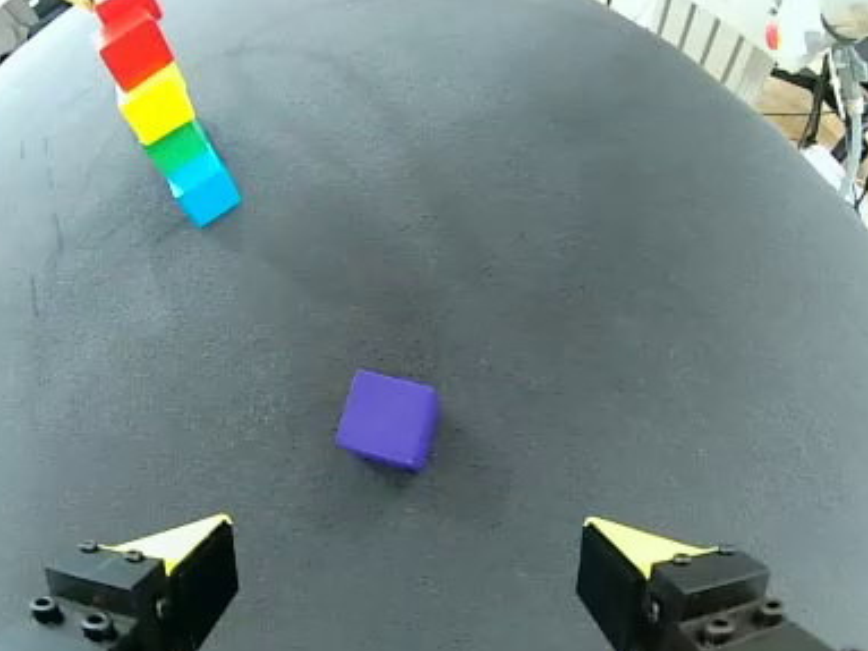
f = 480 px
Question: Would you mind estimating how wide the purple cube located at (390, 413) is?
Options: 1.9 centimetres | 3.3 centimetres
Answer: 3.3 centimetres

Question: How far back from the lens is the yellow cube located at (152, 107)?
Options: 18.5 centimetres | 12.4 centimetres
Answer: 18.5 centimetres

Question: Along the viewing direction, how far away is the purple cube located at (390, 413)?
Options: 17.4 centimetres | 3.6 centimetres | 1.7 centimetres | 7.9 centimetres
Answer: 17.4 centimetres

